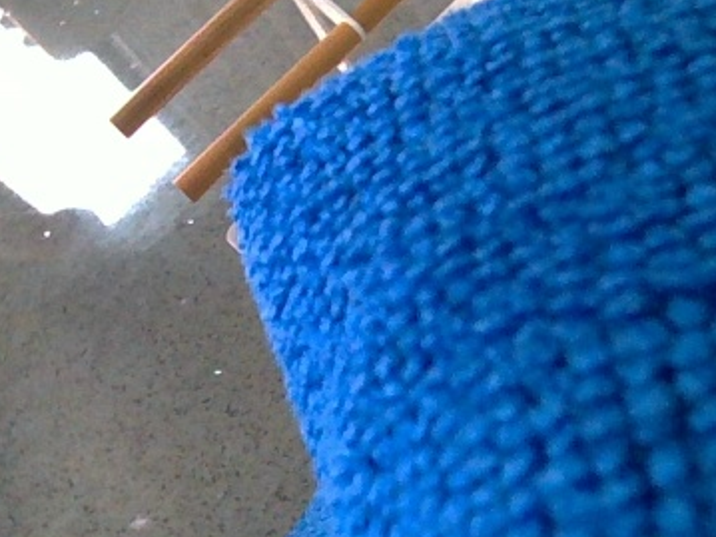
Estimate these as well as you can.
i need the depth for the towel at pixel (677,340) The towel at pixel (677,340) lies at roughly 6cm from the camera.
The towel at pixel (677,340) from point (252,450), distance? Point (252,450) lies at a distance from the towel at pixel (677,340) of about 38cm.
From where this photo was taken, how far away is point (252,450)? Measured from the camera, point (252,450) is 42cm away.
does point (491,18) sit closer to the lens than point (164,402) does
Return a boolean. true
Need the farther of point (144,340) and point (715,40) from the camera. Of point (144,340) and point (715,40), the more remote from the camera is point (144,340).
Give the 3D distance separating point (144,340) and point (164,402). Point (144,340) and point (164,402) are 6cm apart.
